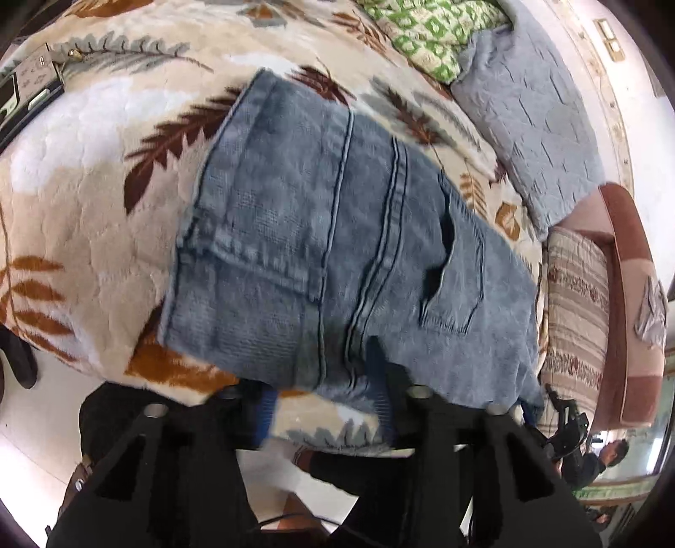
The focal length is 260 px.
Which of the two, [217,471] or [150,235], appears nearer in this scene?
[217,471]

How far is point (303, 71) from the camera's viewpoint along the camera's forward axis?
0.18m

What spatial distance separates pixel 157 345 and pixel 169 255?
1.81 inches

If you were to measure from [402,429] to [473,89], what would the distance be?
0.59 meters

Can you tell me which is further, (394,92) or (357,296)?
(394,92)

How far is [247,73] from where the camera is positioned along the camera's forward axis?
0.15m

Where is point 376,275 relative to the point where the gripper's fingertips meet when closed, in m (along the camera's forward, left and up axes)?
(0.017, -0.029, 0.035)

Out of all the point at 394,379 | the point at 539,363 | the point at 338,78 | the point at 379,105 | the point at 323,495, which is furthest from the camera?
the point at 323,495

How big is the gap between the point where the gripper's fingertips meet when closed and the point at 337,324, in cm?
1.1

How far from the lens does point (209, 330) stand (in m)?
0.10

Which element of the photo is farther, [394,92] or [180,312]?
[394,92]

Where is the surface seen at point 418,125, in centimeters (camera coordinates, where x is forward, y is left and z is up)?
(28.5, -12.0, 19.6)

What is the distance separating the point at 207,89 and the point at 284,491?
30.54 inches

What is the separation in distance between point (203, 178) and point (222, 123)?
2.73 inches

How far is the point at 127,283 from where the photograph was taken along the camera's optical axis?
0.329ft

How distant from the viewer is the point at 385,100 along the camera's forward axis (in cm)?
25.1

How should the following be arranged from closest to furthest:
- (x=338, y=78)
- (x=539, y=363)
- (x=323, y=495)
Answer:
1. (x=338, y=78)
2. (x=539, y=363)
3. (x=323, y=495)

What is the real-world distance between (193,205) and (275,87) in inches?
3.53

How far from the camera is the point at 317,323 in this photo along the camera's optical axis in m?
0.12

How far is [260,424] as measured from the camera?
0.230 ft

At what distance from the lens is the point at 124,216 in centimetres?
10.1

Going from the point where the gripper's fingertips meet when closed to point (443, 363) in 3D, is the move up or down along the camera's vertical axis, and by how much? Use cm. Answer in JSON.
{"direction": "down", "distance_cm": 3.7}

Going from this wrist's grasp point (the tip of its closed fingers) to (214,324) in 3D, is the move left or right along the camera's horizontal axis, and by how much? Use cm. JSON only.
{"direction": "left", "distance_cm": 4.7}

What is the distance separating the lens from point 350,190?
0.15 m

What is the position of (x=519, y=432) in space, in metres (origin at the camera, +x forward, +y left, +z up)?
(0.048, -0.054, -0.044)

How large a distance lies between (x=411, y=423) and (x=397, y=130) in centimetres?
28.3

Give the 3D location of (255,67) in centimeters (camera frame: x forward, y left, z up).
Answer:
(15.5, 5.8, 16.9)
